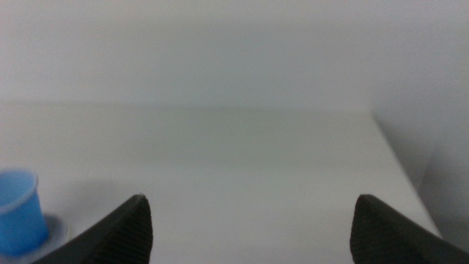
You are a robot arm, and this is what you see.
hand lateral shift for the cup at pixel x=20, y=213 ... left by 215 mm
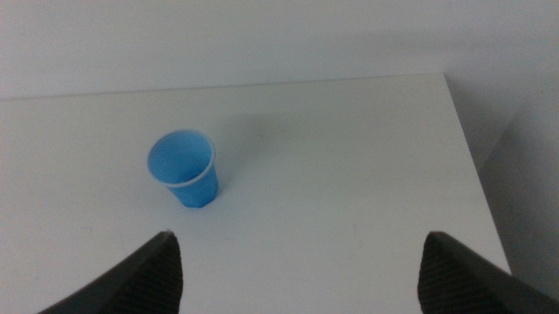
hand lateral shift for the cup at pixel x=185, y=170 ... left by 120 mm
